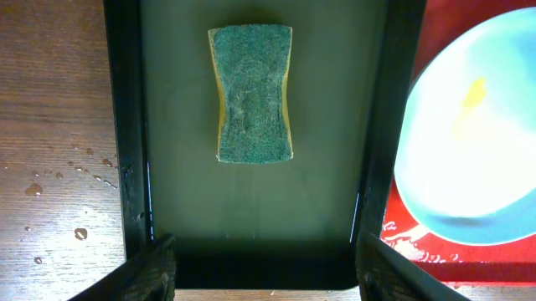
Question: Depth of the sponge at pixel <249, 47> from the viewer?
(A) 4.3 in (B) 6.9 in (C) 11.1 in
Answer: (B)

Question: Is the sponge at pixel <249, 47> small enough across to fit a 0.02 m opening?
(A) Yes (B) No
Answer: (B)

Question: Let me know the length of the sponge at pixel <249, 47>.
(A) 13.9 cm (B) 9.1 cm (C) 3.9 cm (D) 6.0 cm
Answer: (B)

